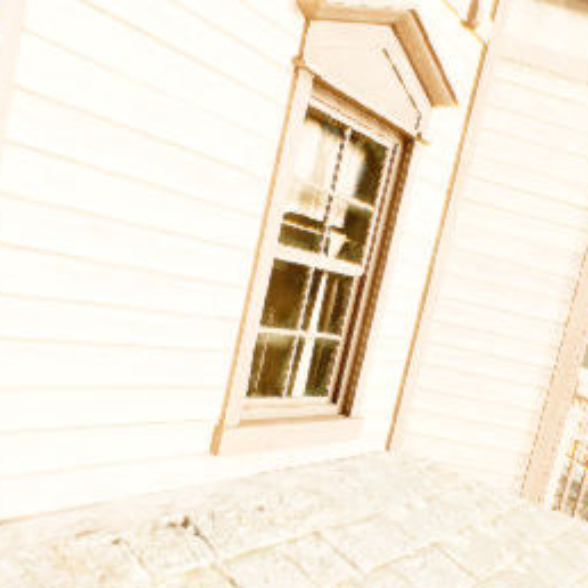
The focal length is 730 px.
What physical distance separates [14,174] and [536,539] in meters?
3.76

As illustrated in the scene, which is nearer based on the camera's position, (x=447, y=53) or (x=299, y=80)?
(x=299, y=80)

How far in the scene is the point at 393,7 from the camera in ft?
11.8

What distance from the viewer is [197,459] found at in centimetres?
338

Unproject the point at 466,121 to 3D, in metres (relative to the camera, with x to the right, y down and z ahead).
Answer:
(1.11, -1.08, 4.75)

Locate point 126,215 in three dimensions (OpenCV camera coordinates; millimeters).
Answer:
(-620, -280, 2813)

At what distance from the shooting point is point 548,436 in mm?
5079

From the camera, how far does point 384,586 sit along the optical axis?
10.5 ft

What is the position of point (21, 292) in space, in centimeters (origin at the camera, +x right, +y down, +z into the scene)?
(-91, 1, 253)

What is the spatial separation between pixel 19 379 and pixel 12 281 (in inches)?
13.8

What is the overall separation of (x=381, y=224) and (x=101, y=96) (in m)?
2.06

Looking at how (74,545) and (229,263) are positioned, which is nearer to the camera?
(74,545)

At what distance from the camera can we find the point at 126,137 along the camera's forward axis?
275 cm

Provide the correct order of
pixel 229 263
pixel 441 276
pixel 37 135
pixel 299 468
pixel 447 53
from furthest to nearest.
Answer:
pixel 441 276 > pixel 447 53 > pixel 299 468 > pixel 229 263 > pixel 37 135

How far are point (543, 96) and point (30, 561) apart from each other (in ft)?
13.8

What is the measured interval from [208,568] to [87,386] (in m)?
0.86

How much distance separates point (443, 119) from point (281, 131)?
1528 mm

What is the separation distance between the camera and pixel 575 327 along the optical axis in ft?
16.6

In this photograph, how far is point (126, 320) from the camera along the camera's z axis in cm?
290

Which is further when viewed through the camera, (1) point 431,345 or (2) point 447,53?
(1) point 431,345

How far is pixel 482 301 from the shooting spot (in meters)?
4.98

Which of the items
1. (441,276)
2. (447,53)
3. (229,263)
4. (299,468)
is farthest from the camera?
(441,276)

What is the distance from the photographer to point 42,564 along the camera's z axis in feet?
8.16
